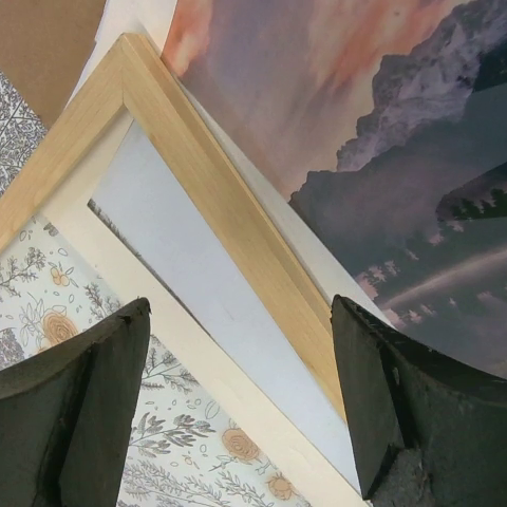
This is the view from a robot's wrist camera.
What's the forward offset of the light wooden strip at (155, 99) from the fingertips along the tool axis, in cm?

9.8 cm or so.

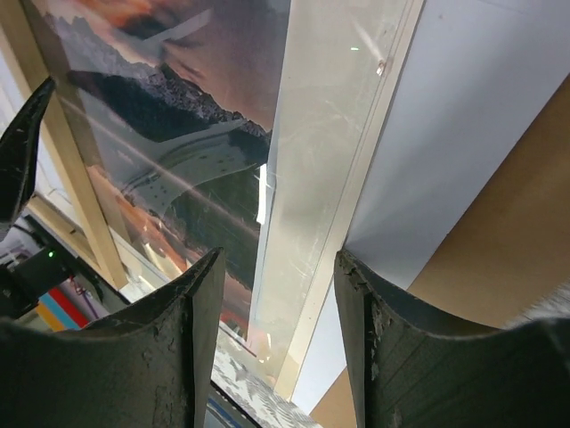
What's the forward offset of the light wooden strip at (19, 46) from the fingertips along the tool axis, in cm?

13.8 cm or so.

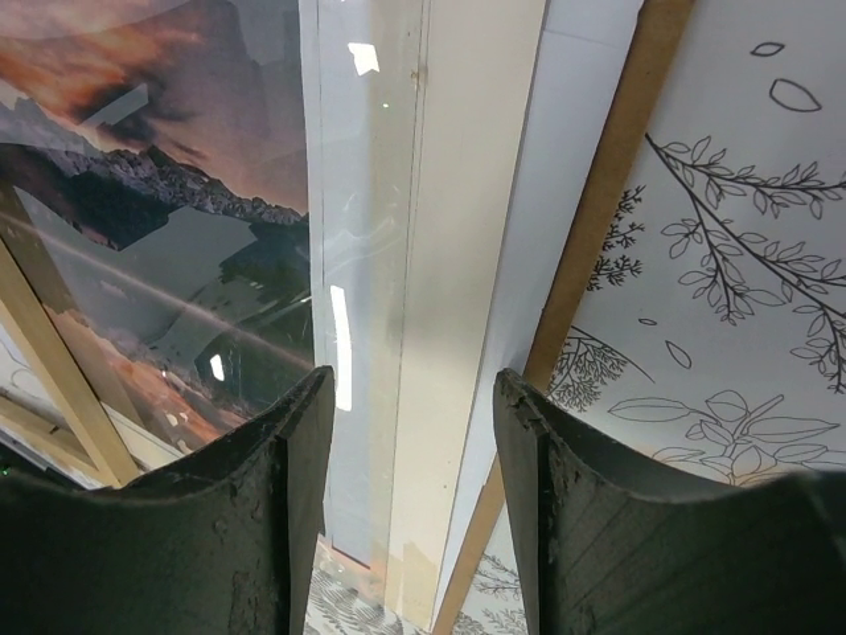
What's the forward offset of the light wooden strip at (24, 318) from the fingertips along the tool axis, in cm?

10.0 cm or so.

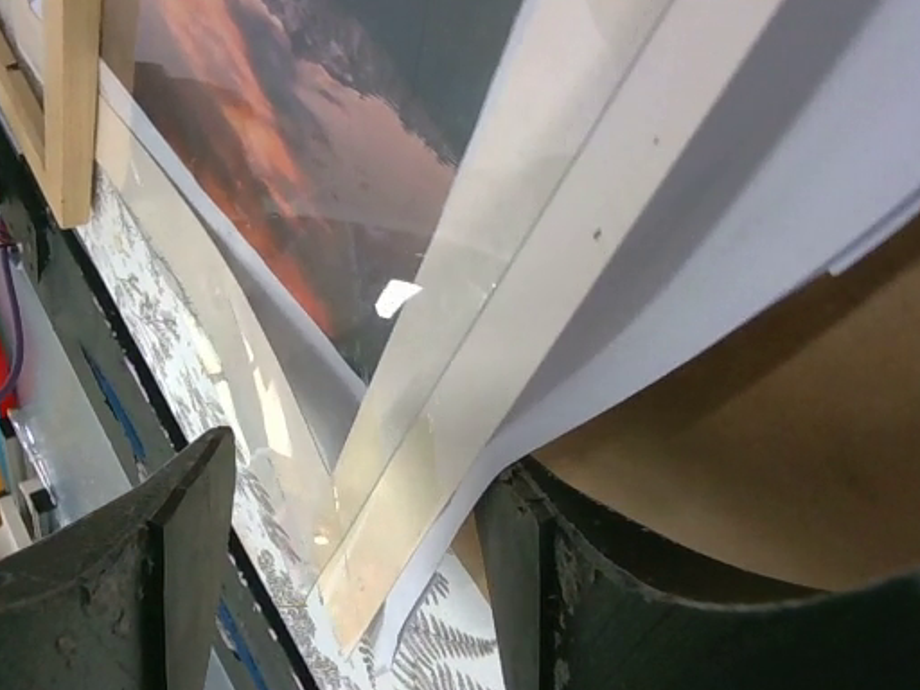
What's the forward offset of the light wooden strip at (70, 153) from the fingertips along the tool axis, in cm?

20.6 cm or so.

